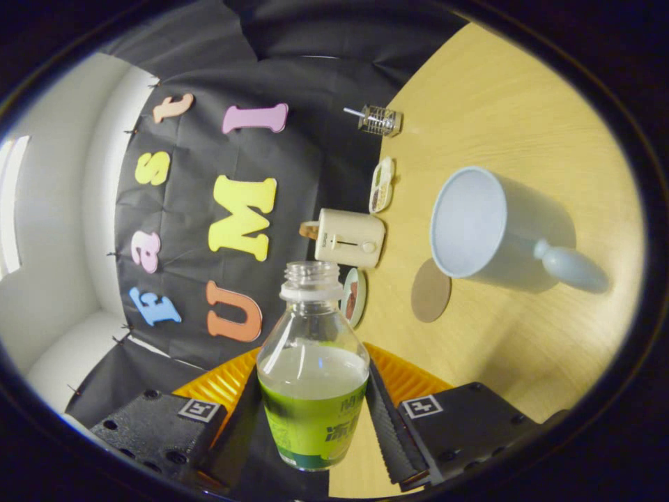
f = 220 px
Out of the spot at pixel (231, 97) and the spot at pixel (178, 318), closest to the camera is the spot at pixel (231, 97).
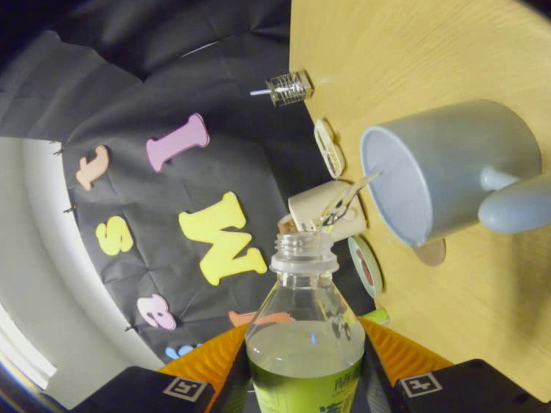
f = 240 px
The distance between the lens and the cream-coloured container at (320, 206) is 47.0 cm.
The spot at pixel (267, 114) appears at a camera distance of 76.2 cm.
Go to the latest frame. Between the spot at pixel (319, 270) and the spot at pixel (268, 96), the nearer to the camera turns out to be the spot at pixel (319, 270).
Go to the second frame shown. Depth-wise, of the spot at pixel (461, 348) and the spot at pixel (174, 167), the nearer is the spot at pixel (461, 348).
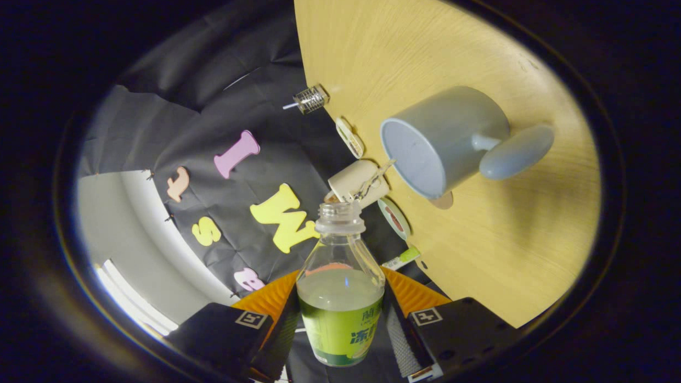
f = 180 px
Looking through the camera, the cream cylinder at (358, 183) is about 47.1 cm away.
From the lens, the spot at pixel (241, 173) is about 78.4 cm away.
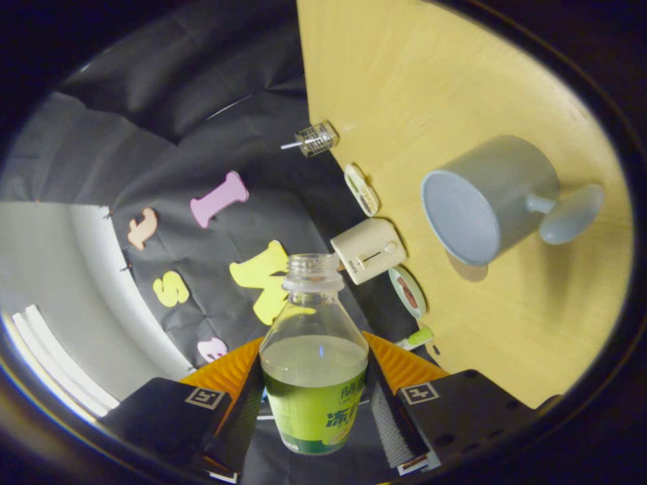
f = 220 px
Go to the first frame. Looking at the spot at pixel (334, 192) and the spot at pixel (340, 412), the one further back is the spot at pixel (334, 192).
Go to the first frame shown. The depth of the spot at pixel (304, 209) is 77.5 cm.
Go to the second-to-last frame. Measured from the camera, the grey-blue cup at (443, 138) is 8.1 cm away.
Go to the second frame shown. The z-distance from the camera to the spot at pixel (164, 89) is 80.8 cm.
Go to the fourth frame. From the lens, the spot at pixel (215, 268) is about 86.8 cm away.
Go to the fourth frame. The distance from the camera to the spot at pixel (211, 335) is 90.8 cm.
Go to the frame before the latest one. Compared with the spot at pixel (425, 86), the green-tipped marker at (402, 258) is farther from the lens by 46.1 cm.
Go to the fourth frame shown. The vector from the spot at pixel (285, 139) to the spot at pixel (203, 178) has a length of 40.4 cm.
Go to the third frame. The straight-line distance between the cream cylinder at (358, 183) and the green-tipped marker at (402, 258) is 40.3 cm.
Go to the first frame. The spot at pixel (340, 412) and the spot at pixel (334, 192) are 74.8 cm apart.
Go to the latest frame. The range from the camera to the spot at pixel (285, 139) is 74.9 cm.
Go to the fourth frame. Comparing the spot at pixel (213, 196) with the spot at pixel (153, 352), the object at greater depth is the spot at pixel (153, 352).
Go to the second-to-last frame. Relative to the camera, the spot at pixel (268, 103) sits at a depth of 70.1 cm.
